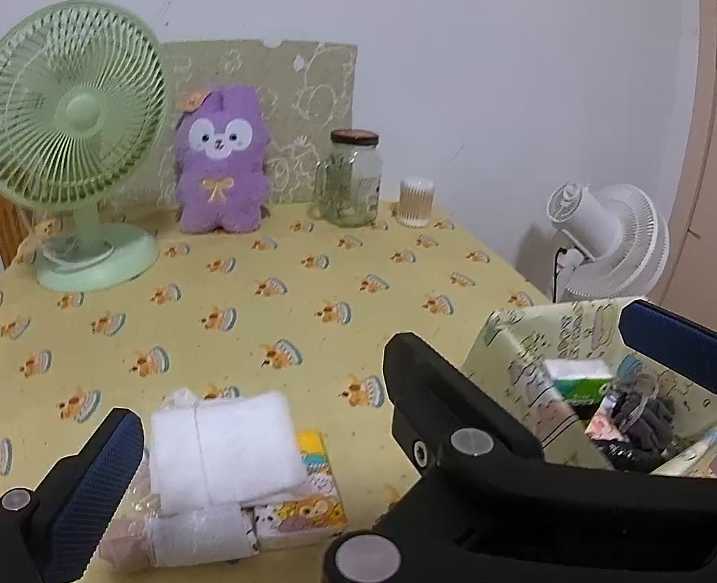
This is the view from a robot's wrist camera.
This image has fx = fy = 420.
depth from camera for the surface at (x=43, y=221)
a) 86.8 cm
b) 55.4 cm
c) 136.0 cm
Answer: b
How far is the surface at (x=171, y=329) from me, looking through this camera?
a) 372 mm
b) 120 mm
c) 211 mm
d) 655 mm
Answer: a
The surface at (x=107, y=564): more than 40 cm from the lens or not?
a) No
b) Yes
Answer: a
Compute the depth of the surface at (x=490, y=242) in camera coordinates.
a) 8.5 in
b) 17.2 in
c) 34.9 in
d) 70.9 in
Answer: c
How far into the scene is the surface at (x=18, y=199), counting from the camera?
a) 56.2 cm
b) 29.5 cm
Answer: b
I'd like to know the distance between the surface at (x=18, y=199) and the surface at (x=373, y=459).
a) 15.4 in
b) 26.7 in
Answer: a
